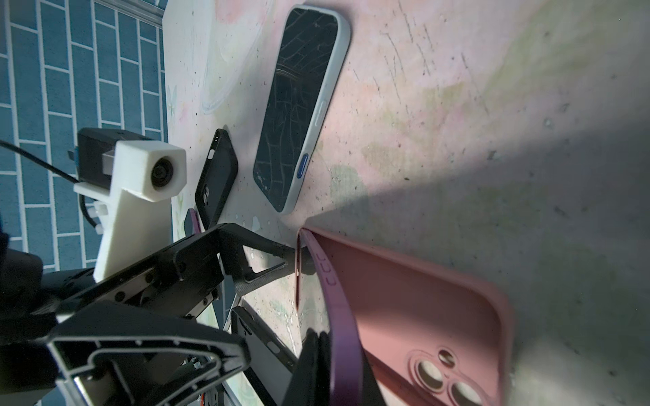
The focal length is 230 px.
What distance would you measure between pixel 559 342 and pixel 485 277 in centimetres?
3.2

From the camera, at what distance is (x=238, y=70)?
27.9cm

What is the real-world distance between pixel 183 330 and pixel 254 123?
8.52 inches

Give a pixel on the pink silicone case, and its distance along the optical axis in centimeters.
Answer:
[421, 298], 12.6 centimeters

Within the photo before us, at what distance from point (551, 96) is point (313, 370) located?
12.7 cm

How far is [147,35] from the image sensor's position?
608mm

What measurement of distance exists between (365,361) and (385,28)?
161 mm

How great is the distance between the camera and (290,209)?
21.0cm

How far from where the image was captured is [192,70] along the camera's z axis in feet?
1.36

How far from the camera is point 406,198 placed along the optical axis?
13.2 centimetres

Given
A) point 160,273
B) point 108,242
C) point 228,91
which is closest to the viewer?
point 108,242

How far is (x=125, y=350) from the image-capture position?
3.60 inches

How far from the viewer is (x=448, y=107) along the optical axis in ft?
0.37

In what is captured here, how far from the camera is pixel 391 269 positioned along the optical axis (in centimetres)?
13.9

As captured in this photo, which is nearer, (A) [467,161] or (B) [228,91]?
(A) [467,161]

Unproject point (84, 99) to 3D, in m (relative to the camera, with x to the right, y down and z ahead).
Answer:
(-0.573, -0.248, 0.533)

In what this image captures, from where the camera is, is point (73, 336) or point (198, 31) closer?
point (73, 336)

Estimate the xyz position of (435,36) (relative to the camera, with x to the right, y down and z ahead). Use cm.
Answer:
(5.3, -8.4, 11.6)
